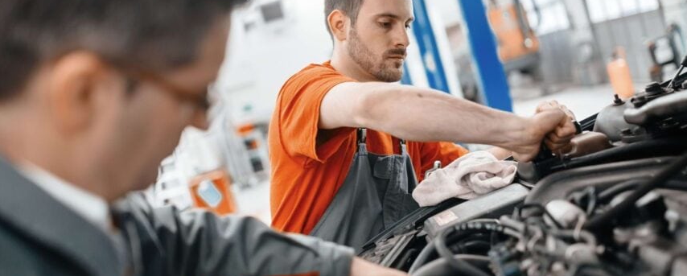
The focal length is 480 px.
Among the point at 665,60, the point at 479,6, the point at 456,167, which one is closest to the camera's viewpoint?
the point at 456,167

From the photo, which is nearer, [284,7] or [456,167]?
[456,167]

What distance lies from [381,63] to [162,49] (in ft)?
3.98

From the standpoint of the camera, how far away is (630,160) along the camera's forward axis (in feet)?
3.39

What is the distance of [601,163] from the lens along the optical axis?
3.48 feet

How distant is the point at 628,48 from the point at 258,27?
7.39 m

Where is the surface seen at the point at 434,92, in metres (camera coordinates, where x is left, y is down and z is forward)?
(-0.22, -0.11, 1.16)

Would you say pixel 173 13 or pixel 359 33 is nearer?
pixel 173 13

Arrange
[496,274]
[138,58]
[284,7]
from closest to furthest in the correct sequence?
[138,58], [496,274], [284,7]

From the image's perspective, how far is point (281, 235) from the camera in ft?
3.04

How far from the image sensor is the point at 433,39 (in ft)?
17.1

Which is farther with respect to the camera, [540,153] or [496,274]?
[540,153]

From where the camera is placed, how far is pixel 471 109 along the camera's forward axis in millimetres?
1134

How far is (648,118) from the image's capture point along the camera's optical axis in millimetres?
1005

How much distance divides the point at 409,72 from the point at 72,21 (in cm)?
581

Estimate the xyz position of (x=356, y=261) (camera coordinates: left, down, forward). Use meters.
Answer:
(-0.02, 0.23, 0.90)

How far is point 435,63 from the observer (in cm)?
533

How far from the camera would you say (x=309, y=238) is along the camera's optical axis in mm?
935

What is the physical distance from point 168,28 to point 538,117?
2.78 ft

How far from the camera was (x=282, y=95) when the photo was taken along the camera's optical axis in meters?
1.50

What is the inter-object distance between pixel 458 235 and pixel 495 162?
1.33ft

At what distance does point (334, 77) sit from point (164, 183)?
5.11 metres

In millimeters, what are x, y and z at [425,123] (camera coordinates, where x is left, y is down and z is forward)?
(-188, -33, 1104)
